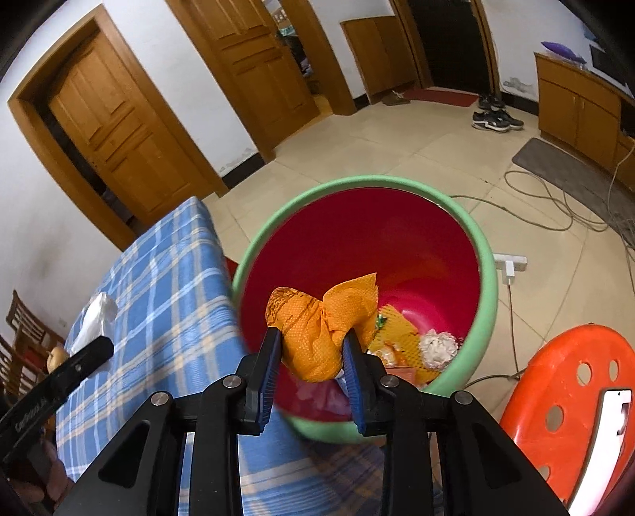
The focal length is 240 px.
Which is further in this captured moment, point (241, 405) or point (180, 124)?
point (180, 124)

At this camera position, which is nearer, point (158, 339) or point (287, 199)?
point (158, 339)

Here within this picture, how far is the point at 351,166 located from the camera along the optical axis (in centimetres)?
130.5

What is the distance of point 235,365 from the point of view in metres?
0.16

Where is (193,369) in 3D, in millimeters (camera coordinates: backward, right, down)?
(-173, -97, 80)

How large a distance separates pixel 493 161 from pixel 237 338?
53.81 inches

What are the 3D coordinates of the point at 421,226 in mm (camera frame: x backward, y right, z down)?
(-234, 114, -47)

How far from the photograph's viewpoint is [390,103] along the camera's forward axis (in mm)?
1716

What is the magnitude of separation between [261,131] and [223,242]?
975 mm

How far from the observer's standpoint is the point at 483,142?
3.319ft

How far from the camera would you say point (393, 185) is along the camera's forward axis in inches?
8.80

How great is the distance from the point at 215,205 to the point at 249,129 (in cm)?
63.2

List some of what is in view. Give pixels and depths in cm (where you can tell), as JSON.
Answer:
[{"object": "crumpled orange wrapper", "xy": [321, 324], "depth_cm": 11.8}, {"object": "orange stool", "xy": [572, 385]}, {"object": "red bin", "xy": [486, 273], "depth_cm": 12.7}]

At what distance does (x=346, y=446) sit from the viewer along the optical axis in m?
0.18

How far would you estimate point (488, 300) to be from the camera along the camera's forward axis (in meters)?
0.12

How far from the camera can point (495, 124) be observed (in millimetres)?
991

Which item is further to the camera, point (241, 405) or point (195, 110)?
point (195, 110)

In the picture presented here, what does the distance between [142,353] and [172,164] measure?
6.308 feet
